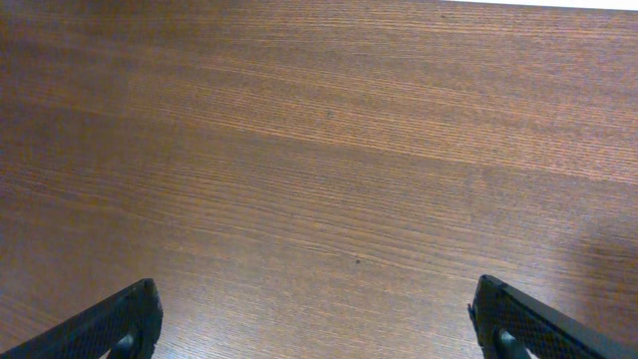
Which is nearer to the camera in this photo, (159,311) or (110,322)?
(110,322)

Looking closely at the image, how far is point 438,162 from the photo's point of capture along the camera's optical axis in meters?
0.299

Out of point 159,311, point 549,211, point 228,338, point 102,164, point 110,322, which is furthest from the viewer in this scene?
point 102,164

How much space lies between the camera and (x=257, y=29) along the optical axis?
1.103 ft

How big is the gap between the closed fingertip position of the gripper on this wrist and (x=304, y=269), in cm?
22.2

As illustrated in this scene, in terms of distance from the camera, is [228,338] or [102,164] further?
[102,164]

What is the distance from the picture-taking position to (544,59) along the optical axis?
29.1 centimetres

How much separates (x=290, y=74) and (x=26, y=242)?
13.82 inches

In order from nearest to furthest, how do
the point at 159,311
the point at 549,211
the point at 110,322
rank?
1. the point at 110,322
2. the point at 159,311
3. the point at 549,211

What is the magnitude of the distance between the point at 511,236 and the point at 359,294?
0.478 feet

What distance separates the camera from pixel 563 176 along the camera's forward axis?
281 millimetres

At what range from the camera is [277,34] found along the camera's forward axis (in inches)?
13.09

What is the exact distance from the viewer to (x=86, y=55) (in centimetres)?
36.7

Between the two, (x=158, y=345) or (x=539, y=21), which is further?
(x=158, y=345)

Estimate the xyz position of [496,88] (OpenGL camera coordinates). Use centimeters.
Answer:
(16.2, 8.5, -29.5)

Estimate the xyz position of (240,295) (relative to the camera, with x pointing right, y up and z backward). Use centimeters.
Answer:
(-7.9, -11.4, -31.8)

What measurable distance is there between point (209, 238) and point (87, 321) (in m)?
0.268

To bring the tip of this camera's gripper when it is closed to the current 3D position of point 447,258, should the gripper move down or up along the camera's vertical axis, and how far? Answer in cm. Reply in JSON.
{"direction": "down", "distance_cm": 3.7}

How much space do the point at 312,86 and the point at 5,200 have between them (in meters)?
0.376

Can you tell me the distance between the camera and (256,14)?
33.8 cm

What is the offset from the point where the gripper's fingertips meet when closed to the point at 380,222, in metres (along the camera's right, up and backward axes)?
(0.057, -0.006, -0.208)

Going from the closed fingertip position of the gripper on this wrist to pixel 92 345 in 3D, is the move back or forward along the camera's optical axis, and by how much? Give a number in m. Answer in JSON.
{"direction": "back", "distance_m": 0.028}

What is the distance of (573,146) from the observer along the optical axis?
11.10 inches

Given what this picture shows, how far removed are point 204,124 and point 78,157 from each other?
0.509 feet

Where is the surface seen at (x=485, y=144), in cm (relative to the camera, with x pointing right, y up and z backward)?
(15.1, 3.3, -29.3)

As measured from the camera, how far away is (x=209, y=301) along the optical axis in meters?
0.323

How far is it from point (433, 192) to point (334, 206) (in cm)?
9.2
